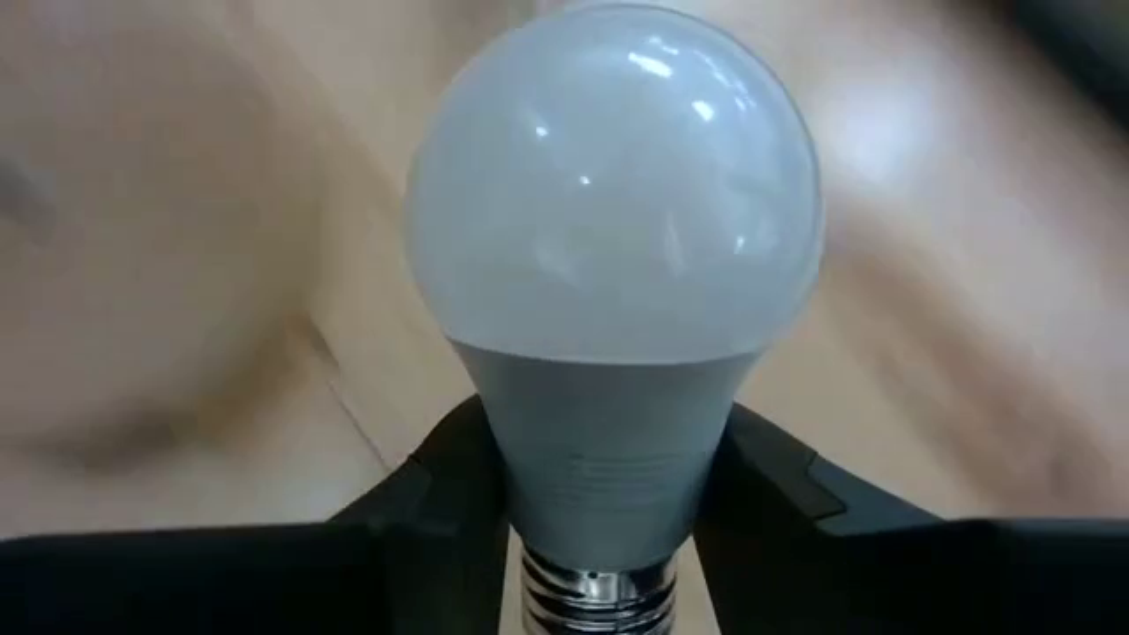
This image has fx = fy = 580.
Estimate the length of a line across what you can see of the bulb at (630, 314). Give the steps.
Physical span ≈ 5.0 cm
Edges: (468, 367), (819, 253)
Span in pixels = √((819 - 468)² + (367 - 253)²) = 369 px
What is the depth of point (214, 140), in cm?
21.9
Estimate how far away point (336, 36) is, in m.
0.240
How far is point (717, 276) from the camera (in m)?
0.069
